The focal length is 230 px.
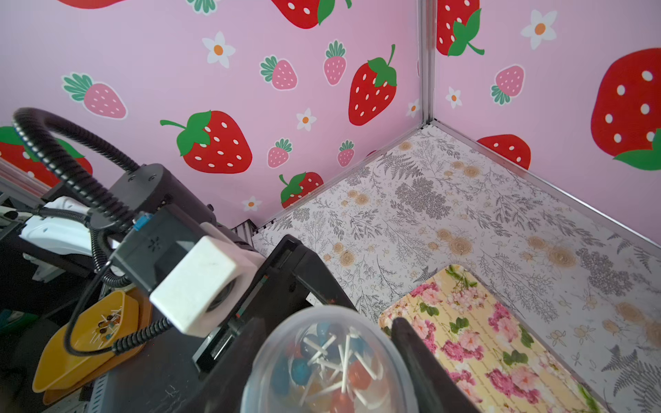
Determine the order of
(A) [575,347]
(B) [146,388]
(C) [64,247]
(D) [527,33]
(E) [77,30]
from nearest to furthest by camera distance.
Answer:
(C) [64,247], (A) [575,347], (E) [77,30], (D) [527,33], (B) [146,388]

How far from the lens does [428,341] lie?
0.440 meters

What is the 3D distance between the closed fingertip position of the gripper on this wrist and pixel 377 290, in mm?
472

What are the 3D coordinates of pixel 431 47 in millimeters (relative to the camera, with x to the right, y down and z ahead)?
(307, -424, 677)

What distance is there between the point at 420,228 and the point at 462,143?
0.312m

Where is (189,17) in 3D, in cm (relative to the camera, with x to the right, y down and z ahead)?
(-27.1, -34.2, 45.6)

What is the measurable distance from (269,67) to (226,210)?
1.385 feet

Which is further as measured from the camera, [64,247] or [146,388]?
[146,388]

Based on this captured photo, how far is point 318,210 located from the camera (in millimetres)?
738

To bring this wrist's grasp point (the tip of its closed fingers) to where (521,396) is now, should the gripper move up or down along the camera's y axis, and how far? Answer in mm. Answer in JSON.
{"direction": "down", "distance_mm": 233}

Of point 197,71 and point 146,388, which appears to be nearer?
point 197,71

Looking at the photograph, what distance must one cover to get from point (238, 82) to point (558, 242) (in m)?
0.771

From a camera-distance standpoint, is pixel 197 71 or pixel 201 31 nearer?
pixel 201 31

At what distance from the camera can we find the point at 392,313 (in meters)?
0.488

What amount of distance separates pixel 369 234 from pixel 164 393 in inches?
23.97

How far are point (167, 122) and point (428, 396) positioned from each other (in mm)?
667

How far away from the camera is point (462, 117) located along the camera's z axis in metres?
0.716

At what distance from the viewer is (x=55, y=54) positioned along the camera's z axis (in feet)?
1.364

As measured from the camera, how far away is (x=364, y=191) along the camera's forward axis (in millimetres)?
721

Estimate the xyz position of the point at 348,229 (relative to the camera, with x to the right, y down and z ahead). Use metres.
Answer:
(0.064, 0.070, 0.659)

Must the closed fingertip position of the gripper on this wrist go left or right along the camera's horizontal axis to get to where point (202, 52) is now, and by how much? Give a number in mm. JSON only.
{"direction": "left", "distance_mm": 268}

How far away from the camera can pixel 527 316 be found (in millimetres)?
418

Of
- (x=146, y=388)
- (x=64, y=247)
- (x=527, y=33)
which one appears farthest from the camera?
(x=146, y=388)

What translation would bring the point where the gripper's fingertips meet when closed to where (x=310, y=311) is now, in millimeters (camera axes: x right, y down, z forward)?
(-8, -7, 5)

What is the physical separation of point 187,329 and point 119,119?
1.996 ft

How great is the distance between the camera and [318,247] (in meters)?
0.655

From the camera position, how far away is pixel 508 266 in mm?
473
